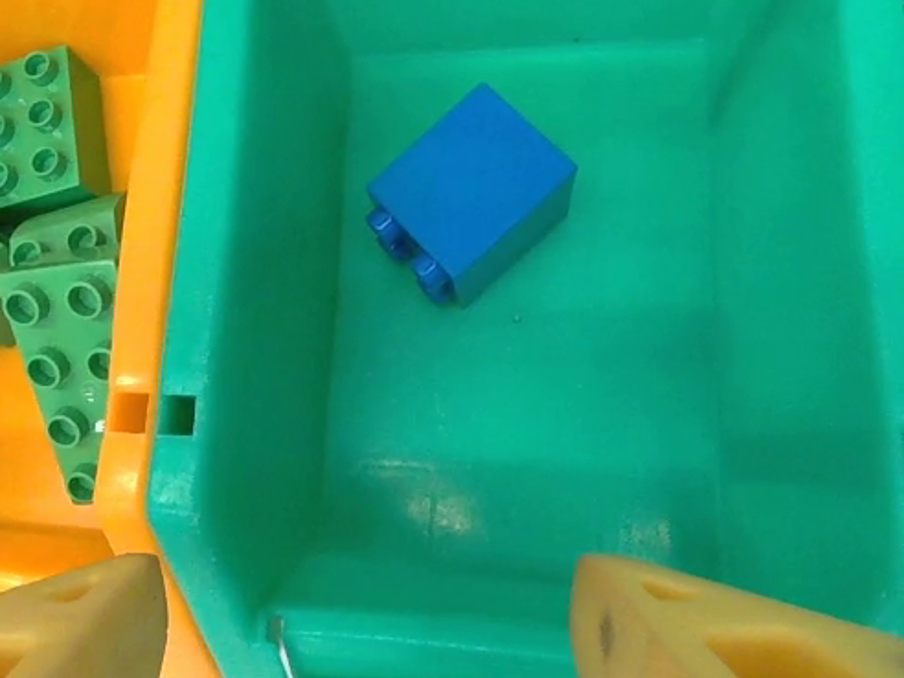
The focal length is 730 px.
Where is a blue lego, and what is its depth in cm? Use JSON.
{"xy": [476, 192], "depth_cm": 16.7}
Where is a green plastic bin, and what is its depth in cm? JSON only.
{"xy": [700, 384], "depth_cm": 17.8}
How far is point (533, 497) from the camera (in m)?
0.180
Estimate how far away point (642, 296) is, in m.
0.185
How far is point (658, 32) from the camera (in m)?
0.193
